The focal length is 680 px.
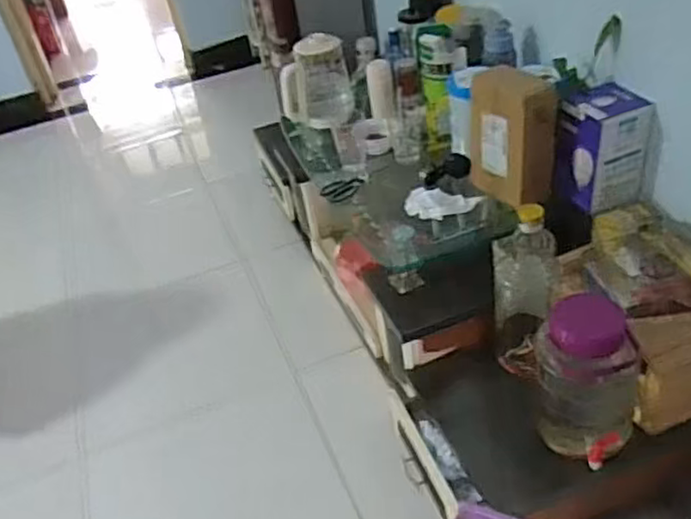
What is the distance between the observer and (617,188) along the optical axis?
54.01 inches

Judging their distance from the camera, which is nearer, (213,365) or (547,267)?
(547,267)

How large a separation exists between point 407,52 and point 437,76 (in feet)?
0.39

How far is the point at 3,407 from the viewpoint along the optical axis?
2076mm

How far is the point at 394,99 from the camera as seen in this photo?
68.79 inches

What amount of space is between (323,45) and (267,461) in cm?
109.1

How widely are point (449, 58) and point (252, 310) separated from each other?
3.054 ft

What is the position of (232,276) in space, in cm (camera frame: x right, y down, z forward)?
(-36.5, 5.4, 218.5)

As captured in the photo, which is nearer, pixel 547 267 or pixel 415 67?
pixel 547 267

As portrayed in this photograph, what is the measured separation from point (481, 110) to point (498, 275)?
348 mm

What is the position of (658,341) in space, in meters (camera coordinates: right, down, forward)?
(0.539, 0.141, 1.165)

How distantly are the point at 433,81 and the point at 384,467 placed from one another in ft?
3.20

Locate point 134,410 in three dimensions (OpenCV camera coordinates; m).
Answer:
(-0.579, 0.414, 1.858)

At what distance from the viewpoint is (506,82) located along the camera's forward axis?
4.307ft

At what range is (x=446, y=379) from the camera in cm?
162.1

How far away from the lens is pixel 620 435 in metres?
1.20

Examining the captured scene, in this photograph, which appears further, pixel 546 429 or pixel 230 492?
pixel 230 492

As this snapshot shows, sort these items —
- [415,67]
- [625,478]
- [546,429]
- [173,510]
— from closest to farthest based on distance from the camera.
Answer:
1. [546,429]
2. [625,478]
3. [173,510]
4. [415,67]

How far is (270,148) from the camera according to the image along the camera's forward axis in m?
2.27

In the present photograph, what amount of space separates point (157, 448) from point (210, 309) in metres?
0.50

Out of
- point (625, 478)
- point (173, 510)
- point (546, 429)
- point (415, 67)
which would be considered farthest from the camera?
point (415, 67)

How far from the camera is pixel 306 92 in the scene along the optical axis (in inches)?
72.25

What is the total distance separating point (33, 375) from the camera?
2.10m
